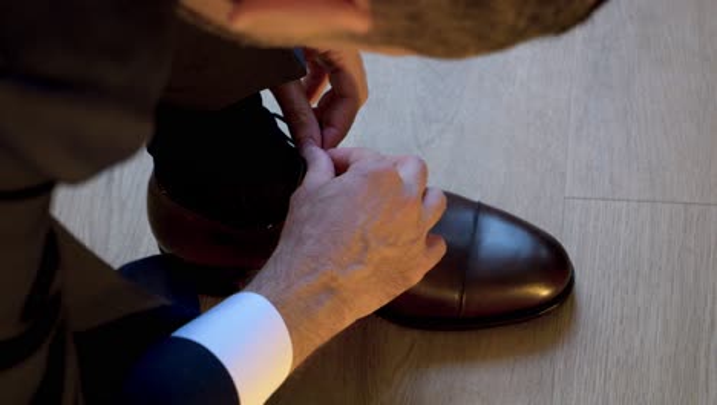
The camera depth at the brown leather dress shoe at pixel (x=441, y=299) is 88.6 cm.
The estimated depth of pixel (x=123, y=212) from the camera is 98.6 cm.
Seen from the camera, pixel (x=14, y=212) lies at a depth of 60.3 cm.
The distance between the camera and pixel (x=497, y=180) comes out to 97.0 cm.
In the real scene, the brown leather dress shoe at pixel (x=441, y=299) and pixel (x=497, y=180) are separated by 12.8 cm, point to point.
In this image, the depth of pixel (x=697, y=190) is roughly 94.5 cm.
The Euclidean distance from pixel (x=14, y=212) to pixel (x=123, y=212) measures 38.4 cm.
